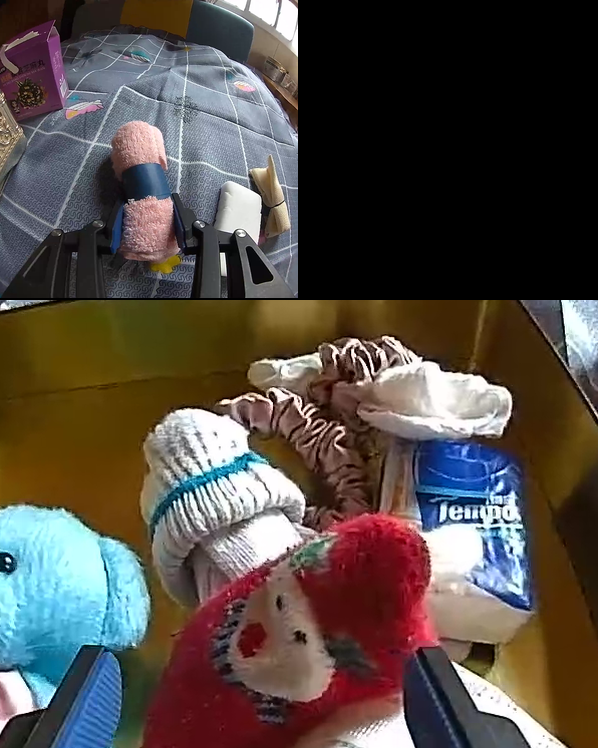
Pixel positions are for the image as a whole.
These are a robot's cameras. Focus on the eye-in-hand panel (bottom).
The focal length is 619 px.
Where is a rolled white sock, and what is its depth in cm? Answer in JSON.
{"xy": [215, 505], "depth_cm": 18.7}
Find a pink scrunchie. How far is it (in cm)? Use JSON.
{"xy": [325, 415], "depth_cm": 23.2}
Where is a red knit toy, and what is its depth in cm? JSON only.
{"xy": [295, 666], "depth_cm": 14.3}
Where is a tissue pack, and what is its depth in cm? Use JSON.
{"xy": [475, 525], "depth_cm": 19.5}
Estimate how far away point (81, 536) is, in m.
0.18
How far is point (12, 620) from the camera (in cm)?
15.2
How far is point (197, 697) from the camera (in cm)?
15.4
